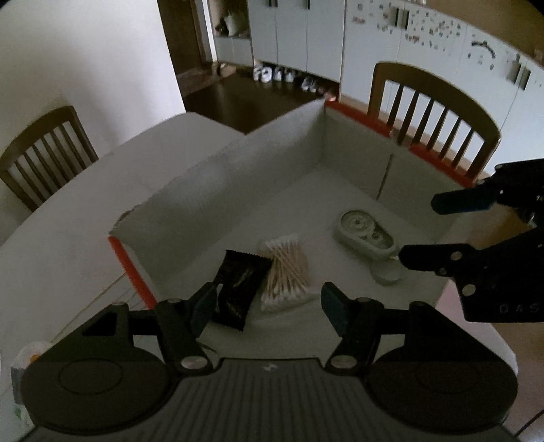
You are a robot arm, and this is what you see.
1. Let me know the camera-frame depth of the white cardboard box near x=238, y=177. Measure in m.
0.260 m
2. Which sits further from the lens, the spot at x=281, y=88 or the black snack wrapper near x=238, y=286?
The spot at x=281, y=88
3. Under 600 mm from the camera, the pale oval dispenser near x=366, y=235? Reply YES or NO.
YES
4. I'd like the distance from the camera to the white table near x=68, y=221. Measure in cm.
33.6 cm
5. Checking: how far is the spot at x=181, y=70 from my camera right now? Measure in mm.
2407 mm
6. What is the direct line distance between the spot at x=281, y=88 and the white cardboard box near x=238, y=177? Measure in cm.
219.4 cm
